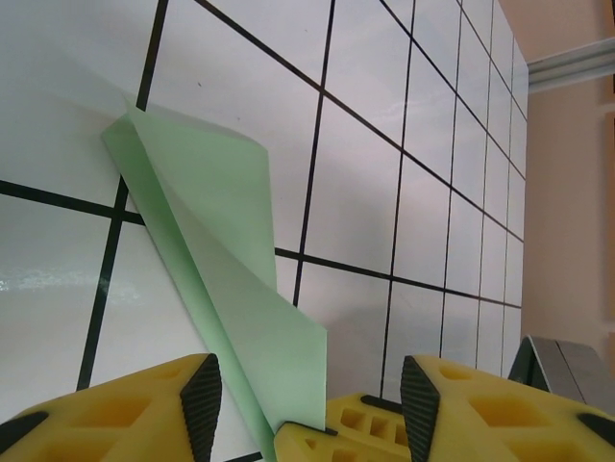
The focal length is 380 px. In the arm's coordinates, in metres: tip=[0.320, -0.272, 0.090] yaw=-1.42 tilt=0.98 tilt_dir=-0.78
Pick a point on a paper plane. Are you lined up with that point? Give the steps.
Paper plane: at (221, 260)
Where the gripper would land if lowered straight down: (150, 329)
Gap right in the image ~ 0.026 m
Gap up in the image ~ 0.026 m
Image right, in the arm's axes = (cos(yaw), sin(yaw)) = (cos(-1.42), sin(-1.42)) = (0.150, -0.989)
Image up, in the arm's axes = (-sin(yaw), cos(yaw)) = (0.989, 0.150)
Move = gap right * image right + gap up * image up = 0.026 * (0.150, -0.989) + 0.026 * (0.989, 0.150) = (0.030, -0.022) m
New position = tip + move = (0.320, -0.272) + (0.030, -0.022) = (0.350, -0.294) m
Length of the move = sqrt(0.030**2 + (-0.022)**2) = 0.037 m
Lined up (within 0.02 m)? 0.037 >= 0.02, so no
